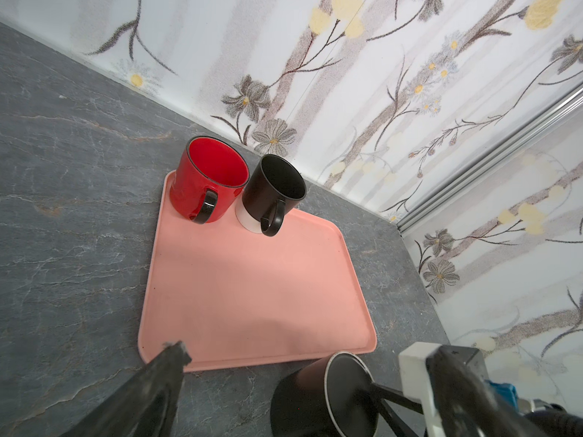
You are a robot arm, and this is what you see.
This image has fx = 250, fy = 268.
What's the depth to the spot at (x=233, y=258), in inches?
14.7
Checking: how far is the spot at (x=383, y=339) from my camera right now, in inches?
18.9
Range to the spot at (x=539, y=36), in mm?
521
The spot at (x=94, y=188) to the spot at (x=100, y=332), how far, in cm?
16.4
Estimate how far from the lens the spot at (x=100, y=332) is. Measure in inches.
9.6
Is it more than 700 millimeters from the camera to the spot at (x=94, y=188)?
No
